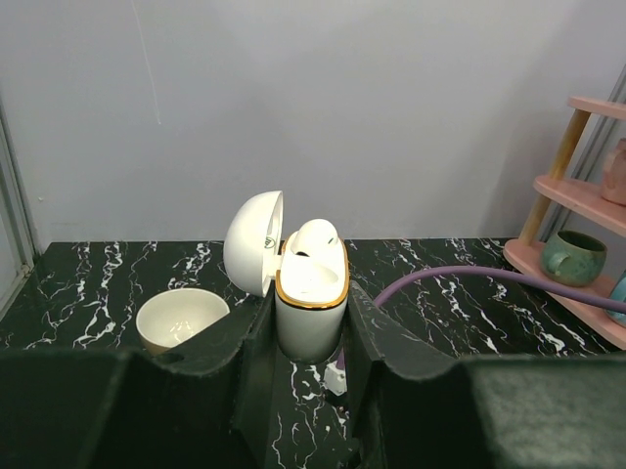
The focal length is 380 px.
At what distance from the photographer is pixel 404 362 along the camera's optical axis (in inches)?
2.81

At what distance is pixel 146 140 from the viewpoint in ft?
2.14

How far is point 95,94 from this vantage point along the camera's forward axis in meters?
0.60

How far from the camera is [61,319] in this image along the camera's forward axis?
1.768ft

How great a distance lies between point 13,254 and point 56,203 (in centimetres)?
10.8

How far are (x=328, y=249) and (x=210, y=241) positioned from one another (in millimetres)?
686

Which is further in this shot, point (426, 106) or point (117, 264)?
point (426, 106)

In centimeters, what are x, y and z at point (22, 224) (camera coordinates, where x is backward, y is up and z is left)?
(-65.1, 2.4, 50.3)

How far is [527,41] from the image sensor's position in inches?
28.71

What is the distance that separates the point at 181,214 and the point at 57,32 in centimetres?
33.7

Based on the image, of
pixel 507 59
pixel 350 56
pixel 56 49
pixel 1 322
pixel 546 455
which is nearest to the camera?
pixel 546 455

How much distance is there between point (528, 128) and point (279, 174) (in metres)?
0.56

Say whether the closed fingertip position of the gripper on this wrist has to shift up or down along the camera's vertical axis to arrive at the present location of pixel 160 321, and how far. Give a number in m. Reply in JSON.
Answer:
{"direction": "down", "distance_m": 0.093}

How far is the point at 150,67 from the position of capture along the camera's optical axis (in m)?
0.60

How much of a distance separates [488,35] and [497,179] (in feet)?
1.05

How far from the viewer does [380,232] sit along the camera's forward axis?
882 millimetres

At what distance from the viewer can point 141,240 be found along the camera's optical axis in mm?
746

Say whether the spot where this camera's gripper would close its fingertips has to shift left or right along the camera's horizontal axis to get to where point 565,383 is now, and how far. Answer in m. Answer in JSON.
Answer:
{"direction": "right", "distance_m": 0.024}

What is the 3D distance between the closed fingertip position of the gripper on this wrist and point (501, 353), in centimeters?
56.5

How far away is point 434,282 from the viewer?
755 millimetres

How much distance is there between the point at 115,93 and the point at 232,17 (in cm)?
22.1

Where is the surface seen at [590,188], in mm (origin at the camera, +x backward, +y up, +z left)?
(-783, 104, -573)

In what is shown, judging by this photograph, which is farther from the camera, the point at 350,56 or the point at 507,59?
the point at 507,59

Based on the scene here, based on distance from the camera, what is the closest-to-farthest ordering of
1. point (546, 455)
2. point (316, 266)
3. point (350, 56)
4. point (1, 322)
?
point (546, 455), point (316, 266), point (1, 322), point (350, 56)

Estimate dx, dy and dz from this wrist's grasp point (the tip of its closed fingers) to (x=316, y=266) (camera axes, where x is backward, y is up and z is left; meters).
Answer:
(0.030, 0.011, -0.003)

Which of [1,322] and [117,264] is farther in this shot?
[117,264]

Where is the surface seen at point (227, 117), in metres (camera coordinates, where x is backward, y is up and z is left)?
(-0.666, 0.211, 0.152)
